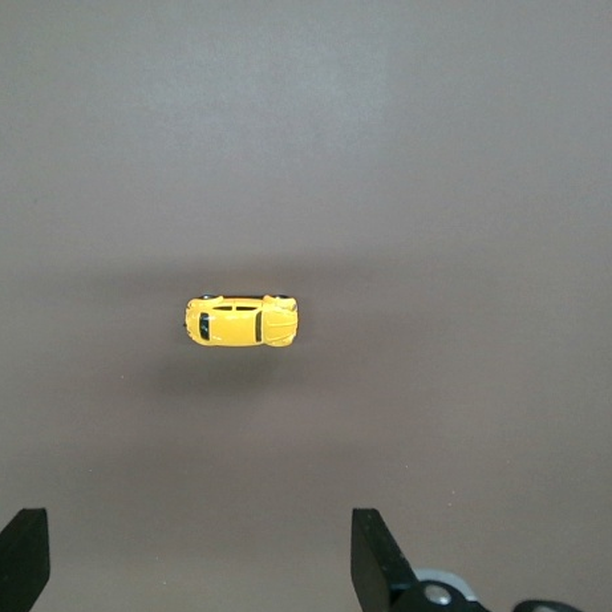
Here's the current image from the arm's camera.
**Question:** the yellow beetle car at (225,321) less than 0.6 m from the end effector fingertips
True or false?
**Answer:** True

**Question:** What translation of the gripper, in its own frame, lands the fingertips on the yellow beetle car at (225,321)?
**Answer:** 0.002 m right; 0.038 m up; 0.305 m forward

